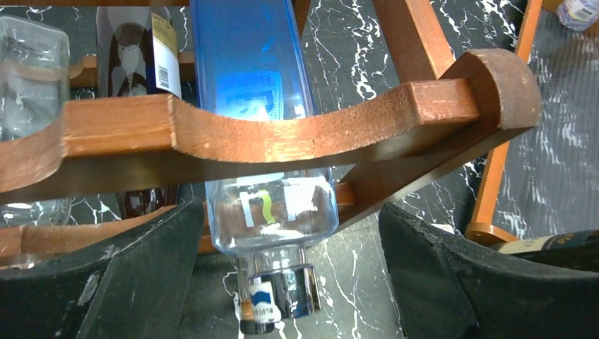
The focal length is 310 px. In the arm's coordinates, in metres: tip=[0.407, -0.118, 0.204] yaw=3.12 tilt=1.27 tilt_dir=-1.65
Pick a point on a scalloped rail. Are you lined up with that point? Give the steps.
Scalloped rail: pixel (232, 138)
Where the gripper would land if it went straight down: (289, 208)
Gap right in the picture ≈ -0.027 m
Gap up in the picture ≈ 0.005 m
Picture right, in the arm's axes = (cos(yaw), sin(yaw)) = (cos(3.12), sin(3.12)) = (-1.000, 0.022)
Picture up, in the arm's axes = (-sin(yaw), cos(yaw)) = (-0.022, -1.000)
Move = gap right × picture right + gap up × picture up = -0.027 × (-1.000, 0.022) + 0.005 × (-0.022, -1.000) = (0.027, -0.006) m
Target = tip + move = (0.407, -0.118) + (0.027, -0.006) = (0.434, -0.124) m
Length of the move = √(0.027² + (-0.006)²) = 0.028 m
Lined up (within 0.02 m)? 0.028 ≥ 0.02, so no
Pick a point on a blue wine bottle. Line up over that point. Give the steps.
Blue wine bottle: pixel (248, 85)
Where the gripper would land if it went straight down: (289, 208)
Gap right in the picture ≈ -0.024 m
Gap up in the picture ≈ 0.065 m
Picture right, in the arm's axes = (cos(yaw), sin(yaw)) = (cos(3.12), sin(3.12)) = (-1.000, 0.022)
Picture up, in the arm's axes = (-sin(yaw), cos(yaw)) = (-0.022, -1.000)
Move = gap right × picture right + gap up × picture up = -0.024 × (-1.000, 0.022) + 0.065 × (-0.022, -1.000) = (0.023, -0.066) m
Target = tip + move = (0.407, -0.118) + (0.023, -0.066) = (0.430, -0.184) m
Length of the move = √(0.023² + (-0.066)²) = 0.070 m
Already lined up (within 0.02 m)? 0.070 ≥ 0.02, so no
